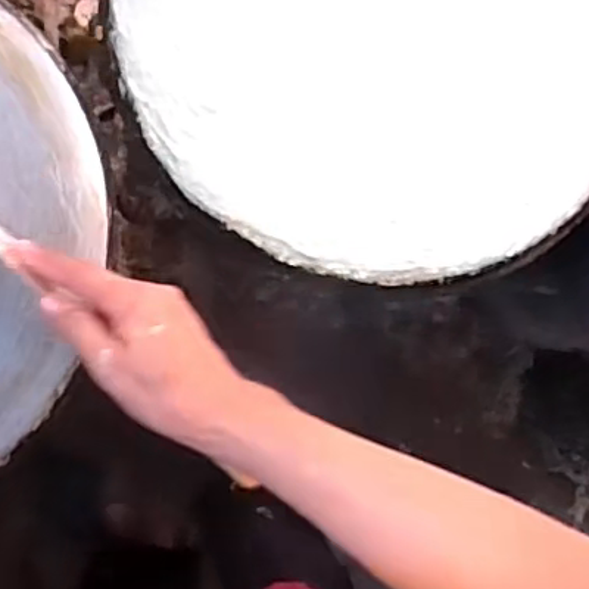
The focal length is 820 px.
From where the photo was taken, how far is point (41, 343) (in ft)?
1.70

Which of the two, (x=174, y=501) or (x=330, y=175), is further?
(x=174, y=501)

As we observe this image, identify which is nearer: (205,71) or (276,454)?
(276,454)

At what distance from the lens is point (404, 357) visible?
1.51 metres

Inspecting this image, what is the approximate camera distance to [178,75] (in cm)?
54.4

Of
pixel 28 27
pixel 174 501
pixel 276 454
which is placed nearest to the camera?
pixel 276 454

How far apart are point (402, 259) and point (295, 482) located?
0.20 metres

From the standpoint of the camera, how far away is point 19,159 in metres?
0.52

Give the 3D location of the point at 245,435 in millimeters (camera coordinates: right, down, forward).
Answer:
(-26, 73, 435)

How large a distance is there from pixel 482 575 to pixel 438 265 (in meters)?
0.23

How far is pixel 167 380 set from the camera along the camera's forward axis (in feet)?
1.46

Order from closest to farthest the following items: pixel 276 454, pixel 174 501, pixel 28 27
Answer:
pixel 276 454, pixel 28 27, pixel 174 501

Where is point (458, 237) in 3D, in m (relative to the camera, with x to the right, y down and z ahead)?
(0.112, -0.040, 0.581)

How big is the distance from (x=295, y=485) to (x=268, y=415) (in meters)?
0.04

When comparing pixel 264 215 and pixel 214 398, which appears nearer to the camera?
pixel 214 398

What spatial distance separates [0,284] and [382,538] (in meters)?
0.28

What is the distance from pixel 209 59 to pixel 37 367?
0.23 metres

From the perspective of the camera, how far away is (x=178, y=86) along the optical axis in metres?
0.54

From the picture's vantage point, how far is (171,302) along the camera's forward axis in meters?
0.47

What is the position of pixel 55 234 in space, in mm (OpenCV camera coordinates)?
(-155, -38, 519)

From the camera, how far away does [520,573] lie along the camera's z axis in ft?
1.35

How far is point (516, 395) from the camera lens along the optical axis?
1523 mm

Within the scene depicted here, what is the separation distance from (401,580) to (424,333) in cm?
110.3
